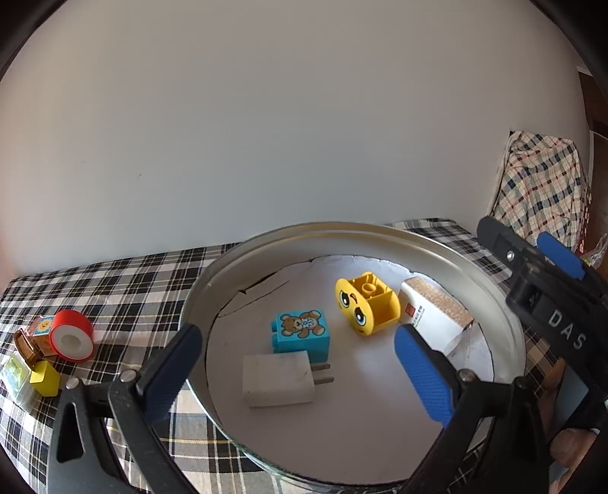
Question: Which would the camera see as farther away: the spot at pixel (282, 213) or the spot at pixel (132, 355)?
Answer: the spot at pixel (282, 213)

Question: Depth to the spot at pixel (214, 225), please.
Answer: 34.8 cm

Question: what is distance of the spot at pixel (225, 454) to the camera
Answer: 10.6 cm

Question: What depth would a depth sensor at the camera report for the spot at pixel (414, 105)?
Answer: 30.8 cm

Question: How far is the spot at pixel (320, 314) from me, looking through this camera?
Answer: 17.5 cm

Question: Quick one: depth of the spot at pixel (414, 325)?
Answer: 18.3 cm

Question: Please estimate how far the spot at pixel (414, 325) lies from the spot at pixel (282, 213).
Answer: 26.0 cm

